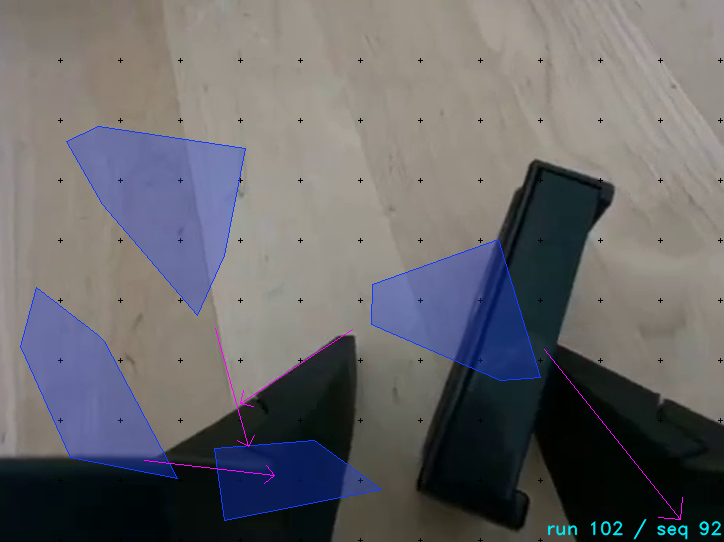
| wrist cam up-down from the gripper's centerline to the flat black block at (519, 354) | Up: 1.5cm |
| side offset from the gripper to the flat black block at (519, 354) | Right: 1.0cm |
